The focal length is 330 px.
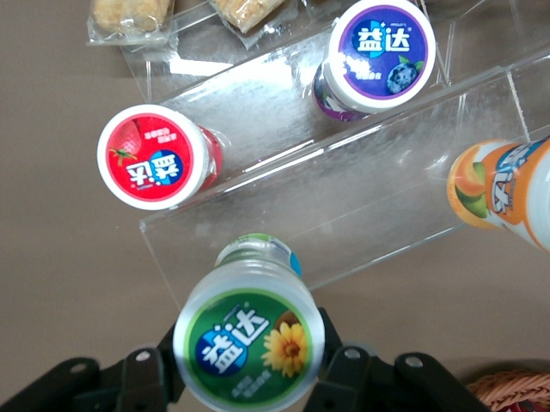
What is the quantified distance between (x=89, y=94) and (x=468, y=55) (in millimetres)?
381

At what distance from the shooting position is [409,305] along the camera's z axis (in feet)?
1.171

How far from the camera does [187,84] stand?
0.327 meters

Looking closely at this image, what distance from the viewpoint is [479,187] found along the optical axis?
0.163 metres

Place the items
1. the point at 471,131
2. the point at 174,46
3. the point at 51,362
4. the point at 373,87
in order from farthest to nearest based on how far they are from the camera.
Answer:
1. the point at 51,362
2. the point at 174,46
3. the point at 471,131
4. the point at 373,87

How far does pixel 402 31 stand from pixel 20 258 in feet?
1.343

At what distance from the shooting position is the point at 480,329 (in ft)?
1.183

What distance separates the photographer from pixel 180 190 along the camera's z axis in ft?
0.565

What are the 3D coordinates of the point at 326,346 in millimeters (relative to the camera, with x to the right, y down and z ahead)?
(17, 48, 114)

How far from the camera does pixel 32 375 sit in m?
0.363

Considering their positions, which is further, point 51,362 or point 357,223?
point 51,362

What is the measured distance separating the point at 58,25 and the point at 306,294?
14.56 inches

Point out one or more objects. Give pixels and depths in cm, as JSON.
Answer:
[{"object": "orange-lidded canister", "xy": [499, 194], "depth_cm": 14.5}, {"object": "yellow flower", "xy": [286, 349], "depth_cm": 11.4}]

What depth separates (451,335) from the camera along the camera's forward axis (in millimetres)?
361

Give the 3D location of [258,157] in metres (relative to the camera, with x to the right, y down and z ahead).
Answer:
(-0.021, -0.049, 0.333)

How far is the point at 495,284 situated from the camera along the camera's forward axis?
1.164ft

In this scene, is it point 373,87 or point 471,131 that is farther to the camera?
point 471,131

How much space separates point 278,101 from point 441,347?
318 millimetres
